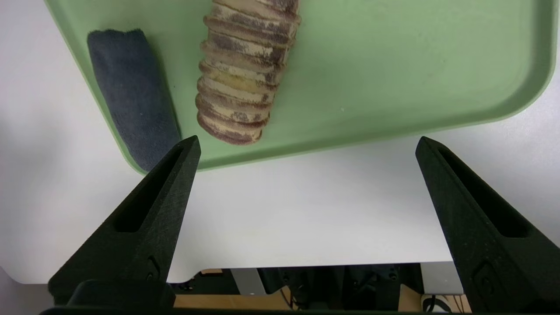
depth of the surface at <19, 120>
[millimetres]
About 360 mm
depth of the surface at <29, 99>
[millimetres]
About 341 mm
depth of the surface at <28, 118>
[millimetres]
About 354 mm
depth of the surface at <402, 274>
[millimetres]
About 438 mm
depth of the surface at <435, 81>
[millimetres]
About 215 mm
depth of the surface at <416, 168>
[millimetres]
About 248 mm
